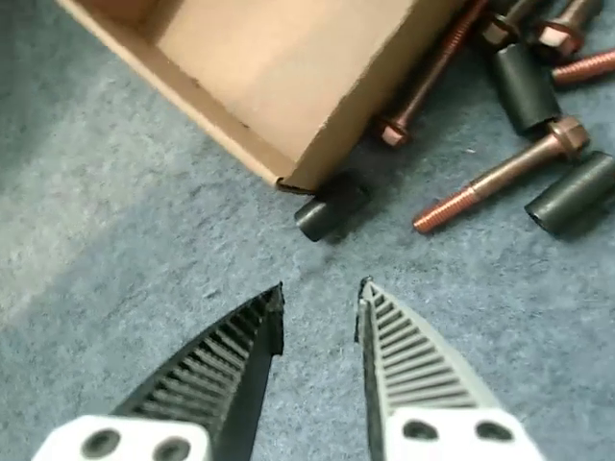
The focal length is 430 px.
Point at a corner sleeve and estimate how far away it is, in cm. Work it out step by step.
Position in the image: (332, 206)
Endpoints: (303, 232), (359, 181)
Apparent span = √((359 − 303)² + (232 − 181)²) = 76 px
Actual span ≈ 3.5 cm
Depth = focal length × actual span / apparent span = 430 × 3.5 / 76 = 19.8 cm
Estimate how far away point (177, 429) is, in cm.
7.4
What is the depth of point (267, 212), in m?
0.227
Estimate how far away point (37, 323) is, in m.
0.288
